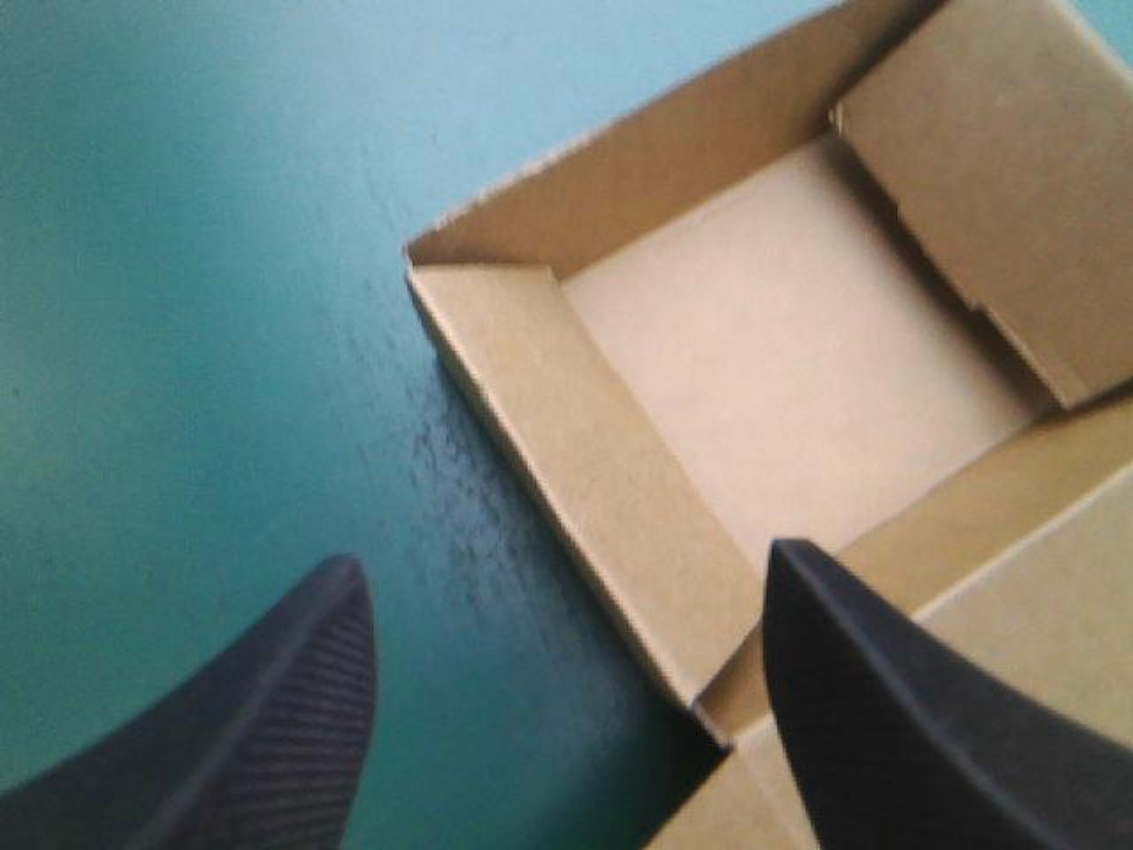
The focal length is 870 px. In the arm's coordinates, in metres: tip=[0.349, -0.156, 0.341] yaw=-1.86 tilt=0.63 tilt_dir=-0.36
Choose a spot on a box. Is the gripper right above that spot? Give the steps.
Box: at (740, 323)
Going straight down, the gripper lands at: (539, 620)
Gap right in the picture ≈ 0.101 m
Gap up in the picture ≈ 0.135 m
Picture right, in the arm's axes = (cos(yaw), sin(yaw)) = (cos(-1.86), sin(-1.86)) = (-0.285, -0.958)
Picture up, in the arm's axes = (-sin(yaw), cos(yaw)) = (0.958, -0.285)
Move = gap right × picture right + gap up × picture up = 0.101 × (-0.285, -0.958) + 0.135 × (0.958, -0.285) = (0.101, -0.135) m
Target = tip + move = (0.349, -0.156) + (0.101, -0.135) = (0.450, -0.291) m
Distance to move = √(0.101² + (-0.135)²) = 0.169 m
Lined up (within 0.02 m)? 0.169 ≥ 0.02, so no
